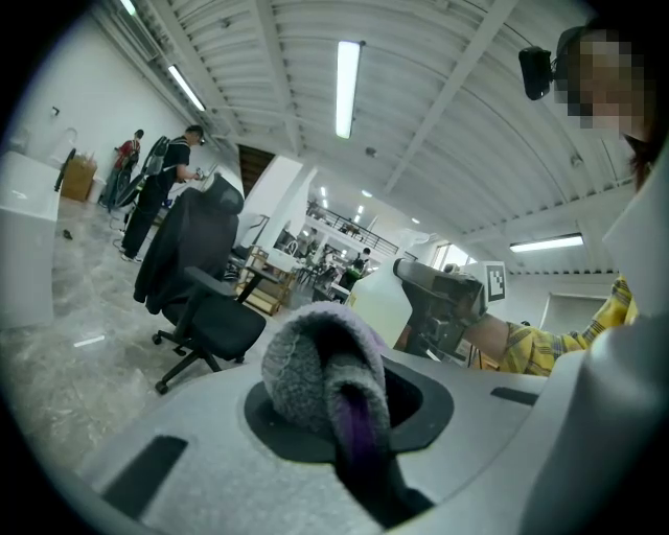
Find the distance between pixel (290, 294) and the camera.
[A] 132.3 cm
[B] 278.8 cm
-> [B] 278.8 cm
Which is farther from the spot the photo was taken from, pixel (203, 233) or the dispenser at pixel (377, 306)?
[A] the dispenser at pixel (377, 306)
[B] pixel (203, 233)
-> [B] pixel (203, 233)
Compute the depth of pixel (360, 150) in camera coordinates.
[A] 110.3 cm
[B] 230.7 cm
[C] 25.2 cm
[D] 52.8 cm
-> [B] 230.7 cm
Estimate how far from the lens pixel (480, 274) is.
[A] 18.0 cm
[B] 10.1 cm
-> [A] 18.0 cm
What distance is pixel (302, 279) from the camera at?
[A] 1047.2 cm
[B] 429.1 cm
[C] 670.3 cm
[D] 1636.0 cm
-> [B] 429.1 cm
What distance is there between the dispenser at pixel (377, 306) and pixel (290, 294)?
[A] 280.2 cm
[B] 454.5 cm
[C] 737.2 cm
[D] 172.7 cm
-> [A] 280.2 cm
